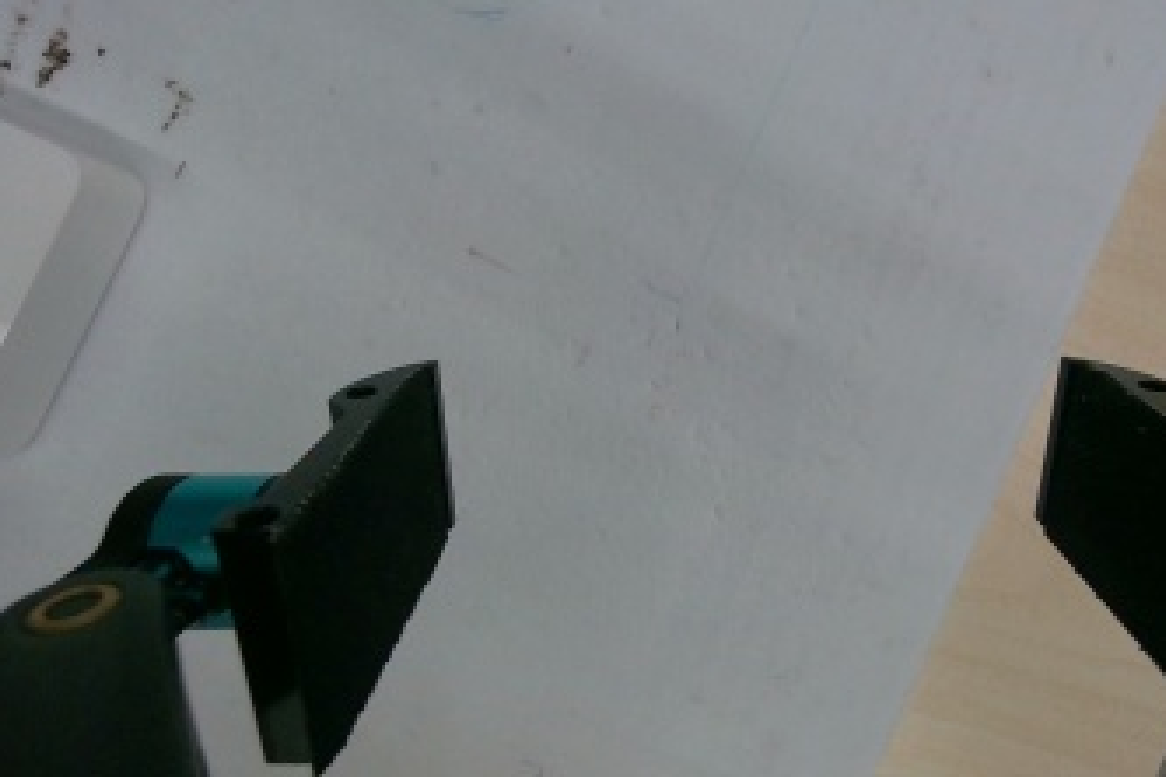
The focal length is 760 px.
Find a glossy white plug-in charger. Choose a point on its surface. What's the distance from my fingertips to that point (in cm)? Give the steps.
Where the fingertips would meet: at (724, 400), depth ≈ 11.2 cm
Glossy white plug-in charger: at (33, 208), depth ≈ 18.5 cm
Ahead = object depth - fingertip depth = 18.5 - 11.2 = 7.3 cm
Right of the fingertips ≈ -16.4 cm
Down from the fingertips ≈ -4.3 cm
Total distance = sqrt(ahead^2 + right^2 + down^2) = sqrt(7.3^2 + (-16.4)^2 + (-4.3)^2) = 18.5 cm
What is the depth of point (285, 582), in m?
0.06
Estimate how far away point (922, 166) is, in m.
0.25
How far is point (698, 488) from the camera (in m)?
0.24
